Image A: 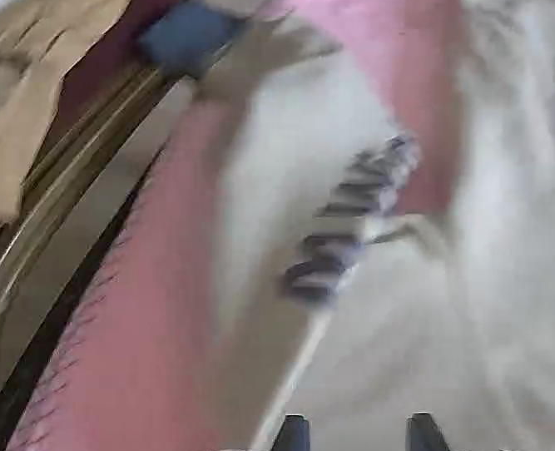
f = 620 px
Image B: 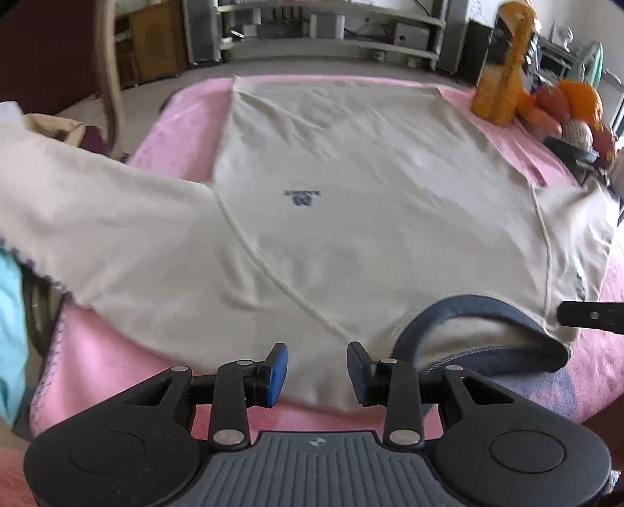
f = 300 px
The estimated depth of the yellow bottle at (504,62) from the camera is 0.369 metres.
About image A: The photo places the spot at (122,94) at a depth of 0.310 metres.
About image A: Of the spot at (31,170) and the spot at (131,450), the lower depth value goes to the spot at (131,450).
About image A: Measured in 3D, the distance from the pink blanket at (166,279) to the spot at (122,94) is 0.111 metres.
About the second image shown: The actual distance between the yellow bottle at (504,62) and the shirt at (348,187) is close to 0.422 metres.
